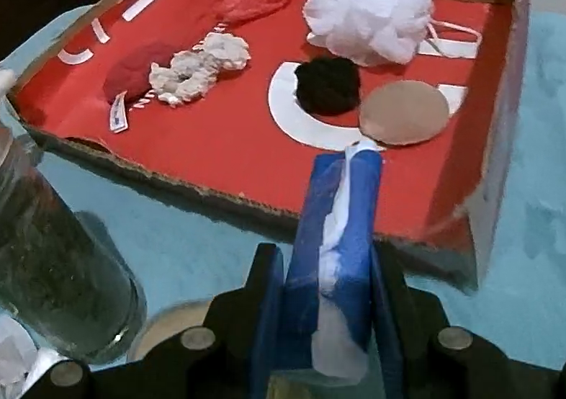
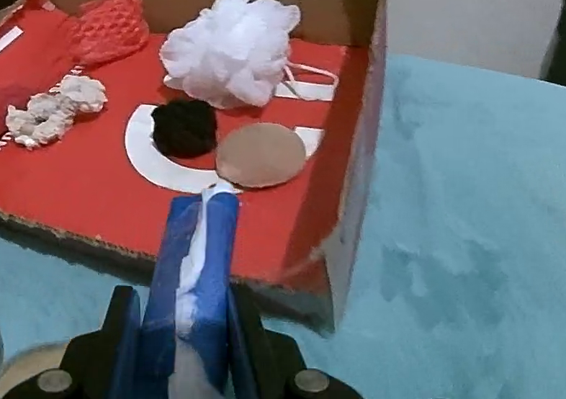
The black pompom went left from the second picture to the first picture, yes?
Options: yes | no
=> no
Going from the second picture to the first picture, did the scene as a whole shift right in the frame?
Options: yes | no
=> yes
